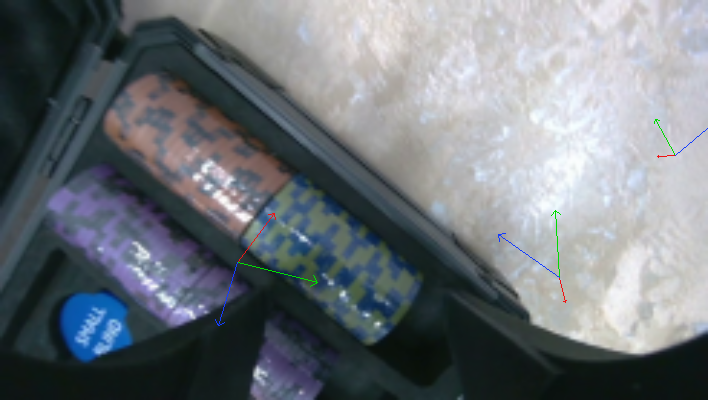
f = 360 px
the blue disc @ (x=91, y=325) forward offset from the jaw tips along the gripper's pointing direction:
2 centimetres
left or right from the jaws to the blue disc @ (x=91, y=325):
Left
